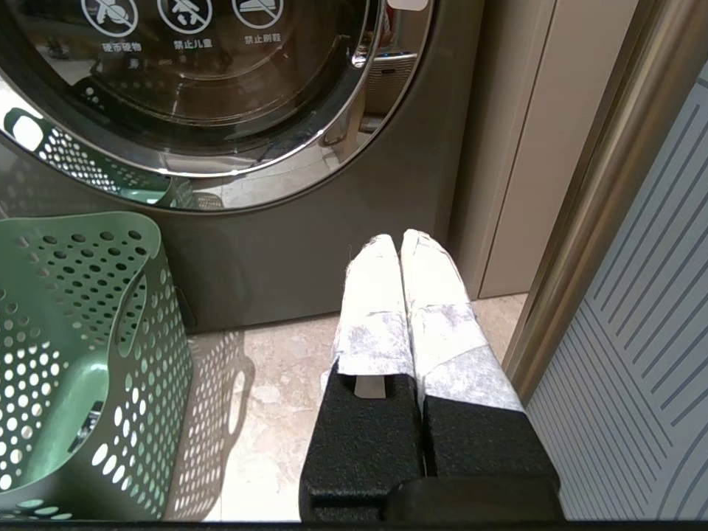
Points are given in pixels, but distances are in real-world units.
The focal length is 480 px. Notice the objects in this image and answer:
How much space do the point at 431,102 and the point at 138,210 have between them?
420mm

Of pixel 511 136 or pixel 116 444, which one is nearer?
pixel 116 444

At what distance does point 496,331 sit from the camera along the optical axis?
88.4 centimetres

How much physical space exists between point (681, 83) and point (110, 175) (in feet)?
1.95

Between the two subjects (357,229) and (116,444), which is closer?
(116,444)

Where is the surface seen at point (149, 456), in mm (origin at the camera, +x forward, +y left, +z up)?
(590, 255, -238)

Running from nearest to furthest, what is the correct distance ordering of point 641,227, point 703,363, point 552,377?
point 703,363
point 641,227
point 552,377

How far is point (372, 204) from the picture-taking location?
28.47 inches

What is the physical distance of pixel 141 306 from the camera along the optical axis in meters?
0.56

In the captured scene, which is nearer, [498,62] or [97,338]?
[498,62]

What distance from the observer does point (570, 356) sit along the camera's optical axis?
0.43 m

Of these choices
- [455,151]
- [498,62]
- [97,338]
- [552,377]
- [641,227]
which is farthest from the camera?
[97,338]

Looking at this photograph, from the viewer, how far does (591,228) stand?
343 millimetres

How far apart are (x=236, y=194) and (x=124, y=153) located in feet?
0.47

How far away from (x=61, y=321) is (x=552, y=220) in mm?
819

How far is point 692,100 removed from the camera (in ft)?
0.88

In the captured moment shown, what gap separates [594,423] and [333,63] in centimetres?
46.8

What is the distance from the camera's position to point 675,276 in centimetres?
29.5

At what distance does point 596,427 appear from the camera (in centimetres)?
40.7

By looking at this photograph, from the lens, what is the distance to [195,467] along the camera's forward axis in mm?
718

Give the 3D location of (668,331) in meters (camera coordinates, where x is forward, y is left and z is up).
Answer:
(0.306, -0.206, -0.043)

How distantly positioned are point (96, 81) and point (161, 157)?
0.348ft

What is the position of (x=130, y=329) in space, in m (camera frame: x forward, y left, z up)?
(0.555, 0.260, -0.074)
